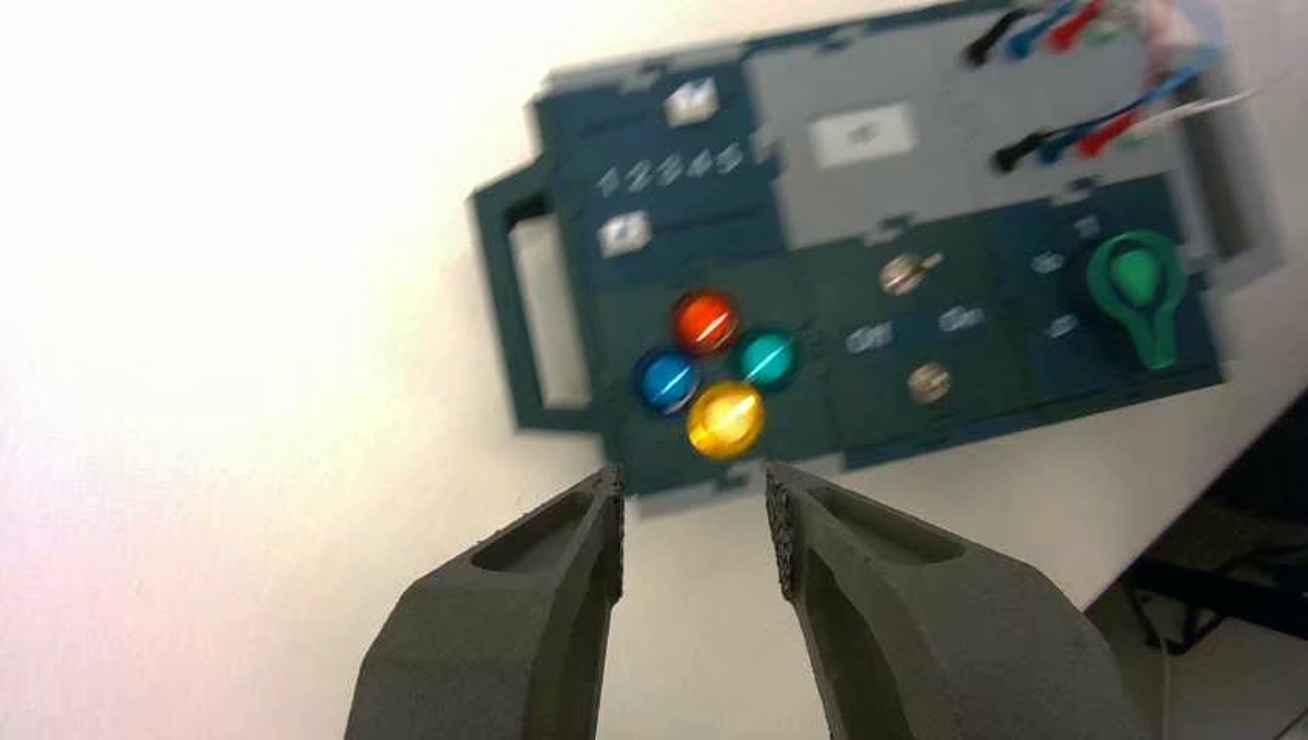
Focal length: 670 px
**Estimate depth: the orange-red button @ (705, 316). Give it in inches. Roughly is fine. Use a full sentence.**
The distance from the camera to the orange-red button @ (705, 316) is 12 inches.

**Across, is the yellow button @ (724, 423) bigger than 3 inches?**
no

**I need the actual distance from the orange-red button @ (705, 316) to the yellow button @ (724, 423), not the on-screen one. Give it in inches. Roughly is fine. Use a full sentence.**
The estimated distance from the yellow button @ (724, 423) to the orange-red button @ (705, 316) is 2 inches.

